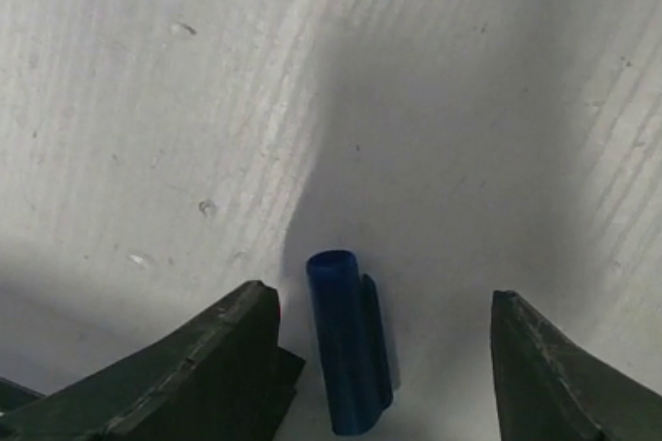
Query: Verify: width of the blue cap at (349, 345) > 3.6 cm? Answer yes or no.
Result: no
Query: Quick one: depth of the blue cap at (349, 345) (cm)? Digits only.
Result: 15.6
